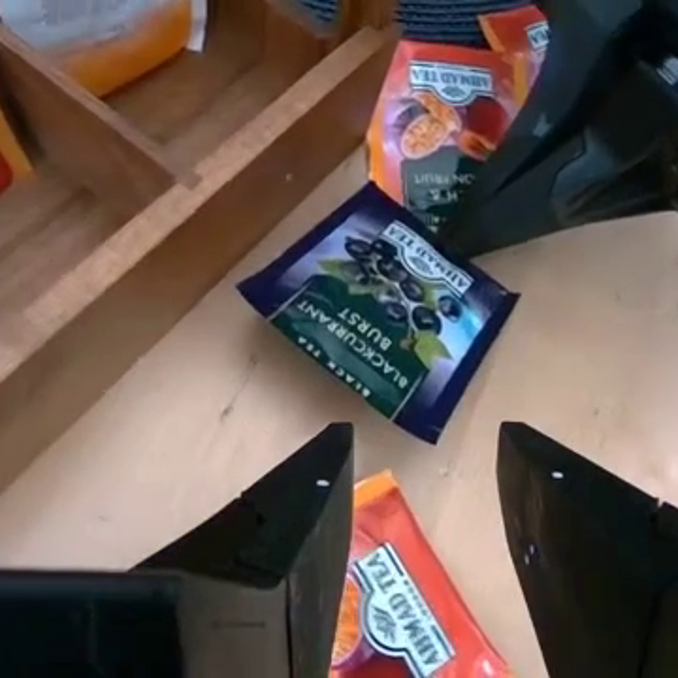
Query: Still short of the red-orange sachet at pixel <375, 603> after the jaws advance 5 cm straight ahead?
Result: No.
